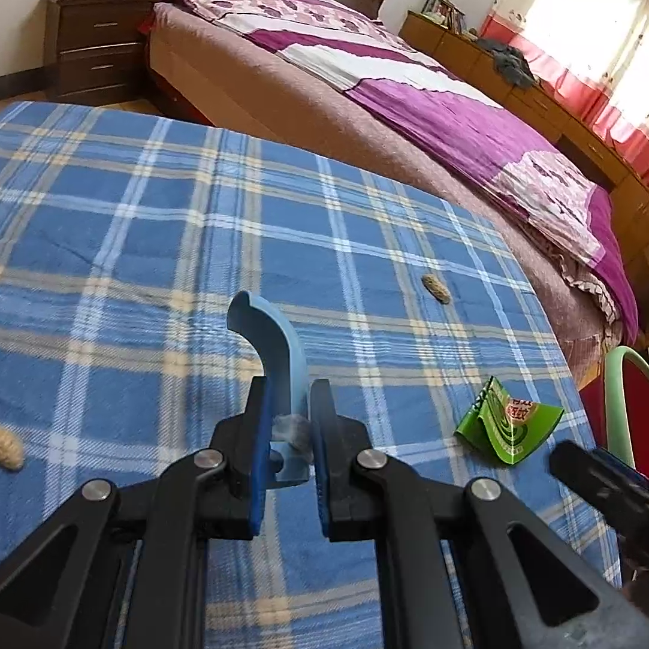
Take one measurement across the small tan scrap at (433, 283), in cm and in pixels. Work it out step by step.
Physical span ≈ 2.8 cm
Edge pixels: (425, 274), (449, 302)
Span in pixels = √((449 − 425)² + (302 − 274)²) = 37 px
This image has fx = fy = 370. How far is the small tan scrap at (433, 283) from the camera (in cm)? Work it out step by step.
Distance = focal length × physical span / span in pixels = 370 × 2.8 / 37 = 28.0 cm
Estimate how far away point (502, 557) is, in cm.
4.2
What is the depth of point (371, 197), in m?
0.328
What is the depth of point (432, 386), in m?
0.211
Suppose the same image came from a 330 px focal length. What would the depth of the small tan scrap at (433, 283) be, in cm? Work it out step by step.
Distance = focal length × physical span / span in pixels = 330 × 2.8 / 37 = 25.0 cm
